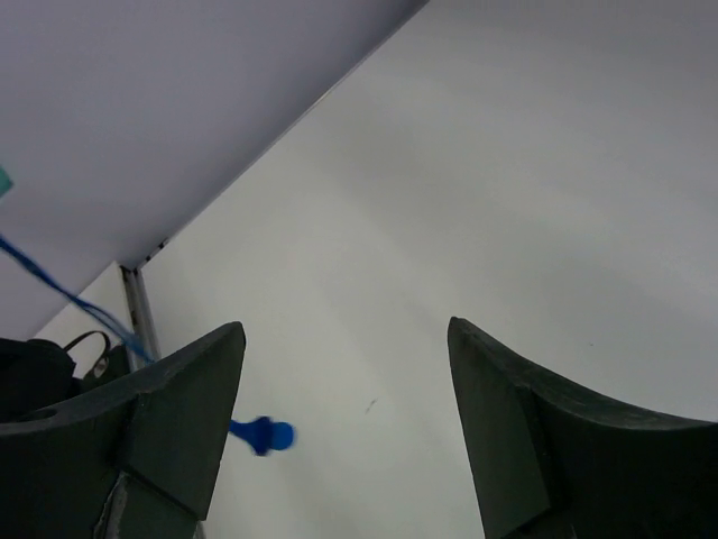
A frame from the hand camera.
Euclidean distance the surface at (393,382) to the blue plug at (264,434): 13.4 centimeters.
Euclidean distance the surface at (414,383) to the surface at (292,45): 53.4 centimeters.
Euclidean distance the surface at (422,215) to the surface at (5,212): 57.3 centimeters.
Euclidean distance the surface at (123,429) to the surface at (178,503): 3.2 centimeters.
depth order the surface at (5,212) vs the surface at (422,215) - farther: The surface at (5,212).
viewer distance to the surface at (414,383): 35.7 centimeters.
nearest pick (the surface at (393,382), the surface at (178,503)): The surface at (178,503).
